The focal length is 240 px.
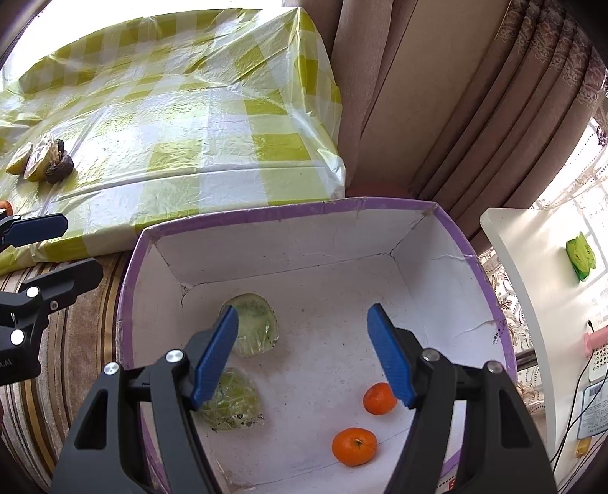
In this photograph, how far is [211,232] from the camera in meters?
0.182

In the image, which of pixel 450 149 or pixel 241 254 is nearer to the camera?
pixel 241 254

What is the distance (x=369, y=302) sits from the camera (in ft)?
0.932

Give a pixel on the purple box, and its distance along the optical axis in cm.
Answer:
(128, 304), 12.3 cm

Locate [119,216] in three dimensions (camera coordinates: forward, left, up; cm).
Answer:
(15.2, 15.3, 2.6)

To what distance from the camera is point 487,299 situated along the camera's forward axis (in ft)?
0.642

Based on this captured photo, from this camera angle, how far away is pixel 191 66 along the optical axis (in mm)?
344

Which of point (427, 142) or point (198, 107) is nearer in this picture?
point (198, 107)

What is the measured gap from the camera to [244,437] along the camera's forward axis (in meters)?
0.173

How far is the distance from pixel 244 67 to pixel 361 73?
196 millimetres

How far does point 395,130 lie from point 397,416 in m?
0.665

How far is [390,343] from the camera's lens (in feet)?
0.276

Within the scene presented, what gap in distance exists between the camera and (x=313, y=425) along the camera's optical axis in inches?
7.63

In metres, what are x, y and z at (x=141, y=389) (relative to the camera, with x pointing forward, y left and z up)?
(0.056, 0.057, -0.049)

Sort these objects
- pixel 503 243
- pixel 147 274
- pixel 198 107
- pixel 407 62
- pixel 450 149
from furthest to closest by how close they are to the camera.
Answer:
pixel 450 149
pixel 407 62
pixel 198 107
pixel 503 243
pixel 147 274

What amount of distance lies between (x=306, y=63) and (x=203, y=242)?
257 mm

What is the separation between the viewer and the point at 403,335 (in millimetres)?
85

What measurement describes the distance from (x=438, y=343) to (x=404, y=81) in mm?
571
